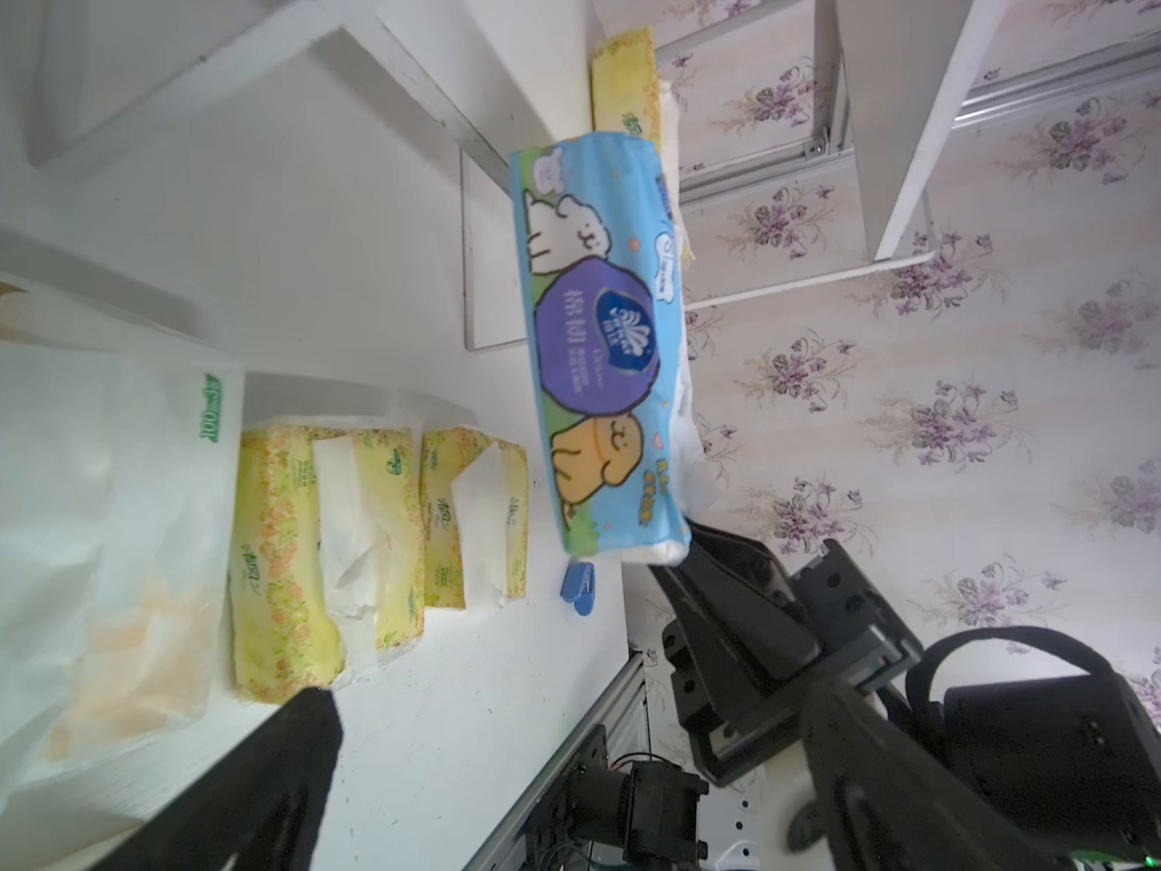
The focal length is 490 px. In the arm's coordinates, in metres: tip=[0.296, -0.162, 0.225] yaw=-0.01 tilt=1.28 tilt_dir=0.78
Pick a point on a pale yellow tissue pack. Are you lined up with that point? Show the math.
Pale yellow tissue pack: at (456, 446)
Spot straight below the gripper: (99, 657)
Gap right in the image ≈ 0.192 m
Gap up in the image ≈ 0.113 m
Image right, in the arm's axes = (cos(yaw), sin(yaw)) = (cos(-0.01), sin(-0.01)) = (1.000, -0.010)
Image up, in the arm's axes = (-sin(yaw), cos(yaw)) = (0.010, 1.000)
Move = gap right * image right + gap up * image up = 0.192 * (1.000, -0.010) + 0.113 * (0.010, 1.000) = (0.193, 0.111) m
New position = tip + move = (0.296, -0.162) + (0.193, 0.111) = (0.489, -0.051) m
Distance to move = sqrt(0.193^2 + 0.111^2) = 0.223 m
Lined up (within 0.02 m)? 0.223 >= 0.02, so no
